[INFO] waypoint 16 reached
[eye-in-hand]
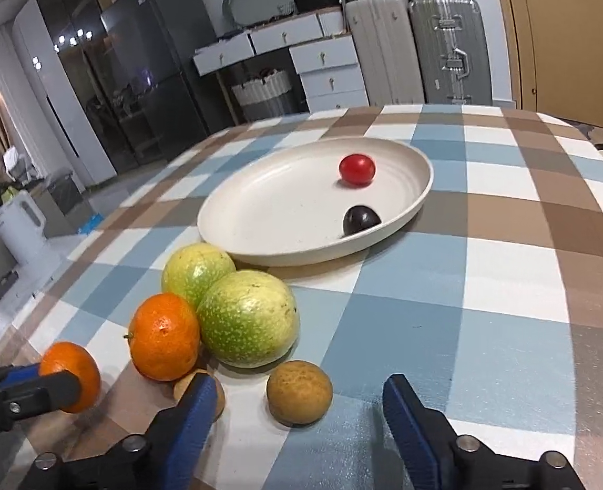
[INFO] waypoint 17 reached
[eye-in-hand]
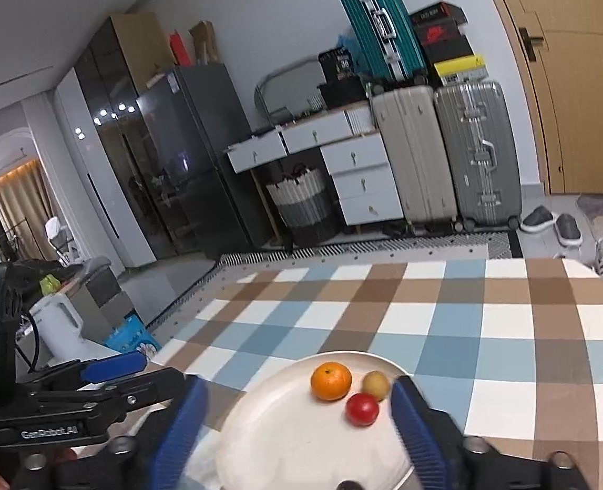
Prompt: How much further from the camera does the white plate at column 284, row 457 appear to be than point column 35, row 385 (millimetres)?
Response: 100 millimetres

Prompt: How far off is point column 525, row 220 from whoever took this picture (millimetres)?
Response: 1344 millimetres

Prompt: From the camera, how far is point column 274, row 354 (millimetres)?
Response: 418 millimetres

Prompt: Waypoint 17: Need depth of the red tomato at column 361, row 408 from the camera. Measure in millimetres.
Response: 255 millimetres

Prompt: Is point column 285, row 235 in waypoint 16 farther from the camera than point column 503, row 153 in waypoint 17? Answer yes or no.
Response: no

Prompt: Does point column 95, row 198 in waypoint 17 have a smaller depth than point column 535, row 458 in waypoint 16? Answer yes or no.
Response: no

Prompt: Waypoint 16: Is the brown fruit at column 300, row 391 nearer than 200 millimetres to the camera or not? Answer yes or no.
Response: yes

